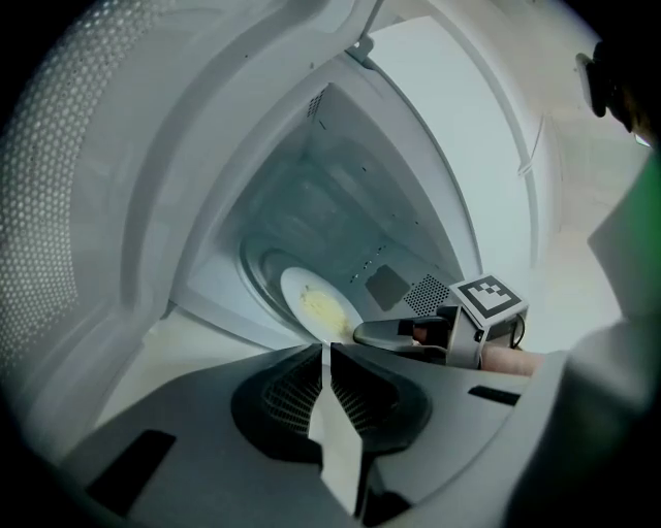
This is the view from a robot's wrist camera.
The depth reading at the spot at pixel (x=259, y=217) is 0.311 meters.
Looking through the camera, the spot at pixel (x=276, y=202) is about 0.316 meters away.
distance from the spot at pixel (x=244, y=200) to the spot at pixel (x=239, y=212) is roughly 0.024 meters
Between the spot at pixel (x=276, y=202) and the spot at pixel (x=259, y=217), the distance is 0.048 meters.
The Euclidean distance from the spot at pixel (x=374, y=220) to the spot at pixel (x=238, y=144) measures 0.336 meters.
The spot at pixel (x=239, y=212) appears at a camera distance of 0.228 meters.
